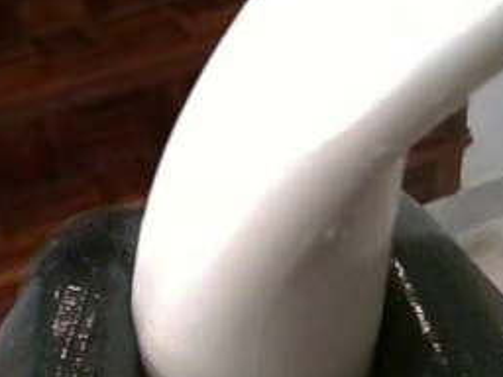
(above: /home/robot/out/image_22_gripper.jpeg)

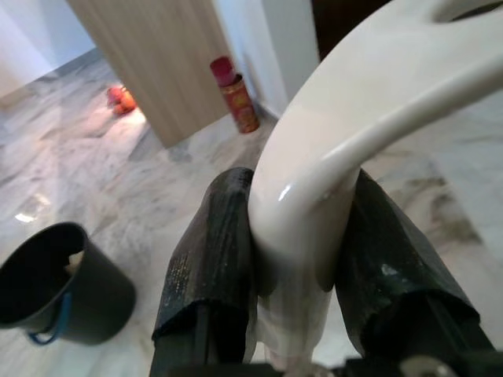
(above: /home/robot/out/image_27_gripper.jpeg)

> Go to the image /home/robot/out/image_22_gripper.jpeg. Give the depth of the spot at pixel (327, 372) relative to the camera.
0.063 m.
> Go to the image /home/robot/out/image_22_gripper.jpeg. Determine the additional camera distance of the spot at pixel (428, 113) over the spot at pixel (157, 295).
0.027 m.
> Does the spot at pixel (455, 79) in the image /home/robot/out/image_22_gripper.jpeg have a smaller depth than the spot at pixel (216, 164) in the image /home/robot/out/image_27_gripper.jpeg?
Yes.
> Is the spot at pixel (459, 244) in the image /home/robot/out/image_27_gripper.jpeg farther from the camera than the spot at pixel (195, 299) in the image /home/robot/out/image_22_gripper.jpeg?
Yes.
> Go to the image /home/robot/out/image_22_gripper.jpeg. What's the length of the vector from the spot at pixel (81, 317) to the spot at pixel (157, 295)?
0.008 m.
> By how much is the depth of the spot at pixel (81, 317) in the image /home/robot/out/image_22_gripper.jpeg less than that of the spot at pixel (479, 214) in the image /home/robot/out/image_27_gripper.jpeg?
0.783 m.
